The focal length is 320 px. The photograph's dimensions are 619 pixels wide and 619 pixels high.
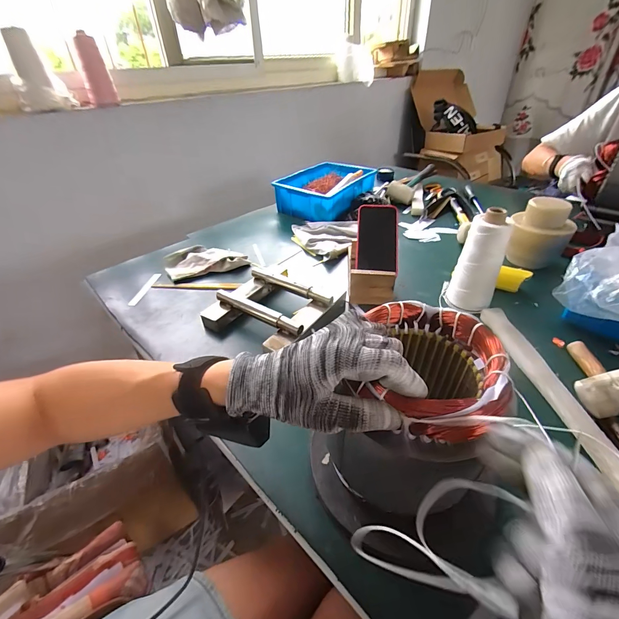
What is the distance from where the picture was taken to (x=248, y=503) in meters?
1.030

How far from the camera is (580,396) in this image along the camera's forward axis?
39.1 cm

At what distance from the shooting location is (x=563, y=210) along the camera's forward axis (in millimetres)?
606

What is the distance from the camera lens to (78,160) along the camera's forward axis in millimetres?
975

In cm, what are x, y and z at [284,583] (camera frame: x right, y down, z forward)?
(-3.6, 40.3, 47.7)

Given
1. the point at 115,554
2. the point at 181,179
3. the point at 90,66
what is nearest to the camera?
the point at 115,554

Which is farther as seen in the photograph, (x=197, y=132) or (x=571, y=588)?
(x=197, y=132)

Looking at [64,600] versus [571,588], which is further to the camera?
[64,600]

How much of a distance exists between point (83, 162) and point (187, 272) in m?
0.630

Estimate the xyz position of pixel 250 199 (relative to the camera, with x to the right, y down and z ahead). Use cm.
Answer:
(-22.8, -42.3, 125.1)

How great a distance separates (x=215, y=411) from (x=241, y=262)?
476 millimetres

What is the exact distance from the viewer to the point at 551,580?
0.133m

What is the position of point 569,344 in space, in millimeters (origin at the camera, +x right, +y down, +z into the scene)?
(387, 52, 482)

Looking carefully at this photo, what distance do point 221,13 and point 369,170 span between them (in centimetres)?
57.0

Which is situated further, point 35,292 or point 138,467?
point 35,292

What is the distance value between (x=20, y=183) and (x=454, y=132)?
6.189ft

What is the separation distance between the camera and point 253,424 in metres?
0.290

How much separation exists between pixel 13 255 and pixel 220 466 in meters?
0.999

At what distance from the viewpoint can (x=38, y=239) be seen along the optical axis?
1088 millimetres

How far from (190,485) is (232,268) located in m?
0.776

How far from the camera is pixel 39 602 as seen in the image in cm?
45.2

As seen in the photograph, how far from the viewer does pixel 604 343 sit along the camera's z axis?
1.641 feet

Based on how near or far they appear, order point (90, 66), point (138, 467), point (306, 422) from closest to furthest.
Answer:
point (306, 422), point (138, 467), point (90, 66)
